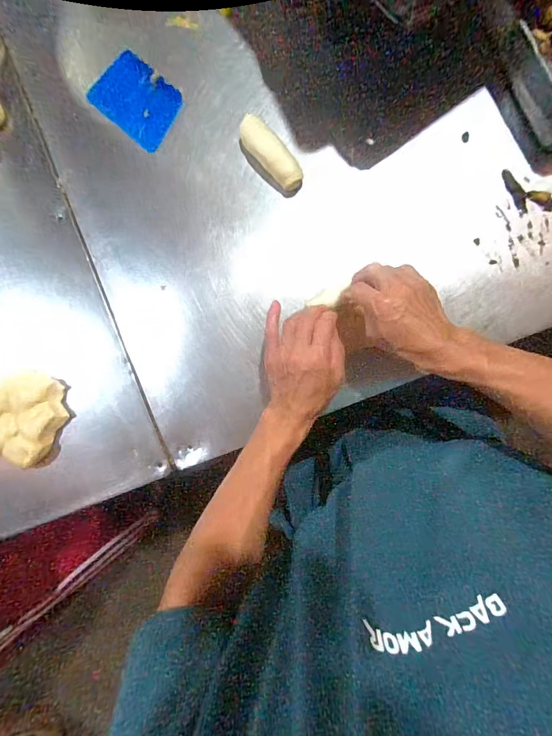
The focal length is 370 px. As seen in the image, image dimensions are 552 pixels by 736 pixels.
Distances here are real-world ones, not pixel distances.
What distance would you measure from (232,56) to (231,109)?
0.070 m

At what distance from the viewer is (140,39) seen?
1.692ft

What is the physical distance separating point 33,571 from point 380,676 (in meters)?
0.762

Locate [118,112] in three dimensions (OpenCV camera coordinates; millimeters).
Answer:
(-224, -363, 521)

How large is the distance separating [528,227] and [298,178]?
29.6cm

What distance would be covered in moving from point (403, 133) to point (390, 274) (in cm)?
23.5

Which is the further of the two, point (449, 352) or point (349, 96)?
point (349, 96)

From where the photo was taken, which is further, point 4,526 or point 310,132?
point 4,526

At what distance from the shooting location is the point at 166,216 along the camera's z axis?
0.520 meters

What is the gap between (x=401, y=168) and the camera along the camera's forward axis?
477 millimetres

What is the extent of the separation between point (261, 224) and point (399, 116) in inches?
8.85

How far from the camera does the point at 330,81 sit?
1.576ft

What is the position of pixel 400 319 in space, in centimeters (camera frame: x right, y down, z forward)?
(12.2, -4.7, 36.1)

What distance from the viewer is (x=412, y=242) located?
47.9cm

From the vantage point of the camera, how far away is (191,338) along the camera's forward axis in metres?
0.525

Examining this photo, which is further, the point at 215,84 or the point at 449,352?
the point at 215,84

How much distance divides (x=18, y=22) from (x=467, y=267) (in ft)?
2.392

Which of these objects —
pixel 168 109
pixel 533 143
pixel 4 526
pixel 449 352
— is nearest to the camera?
pixel 449 352

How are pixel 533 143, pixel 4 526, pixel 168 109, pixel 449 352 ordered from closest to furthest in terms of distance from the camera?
pixel 449 352 → pixel 533 143 → pixel 168 109 → pixel 4 526

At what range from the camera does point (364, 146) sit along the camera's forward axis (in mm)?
484

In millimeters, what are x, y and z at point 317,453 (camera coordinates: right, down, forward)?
(48, 100, 428)

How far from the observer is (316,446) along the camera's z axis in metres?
0.432

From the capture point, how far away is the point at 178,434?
1.737ft
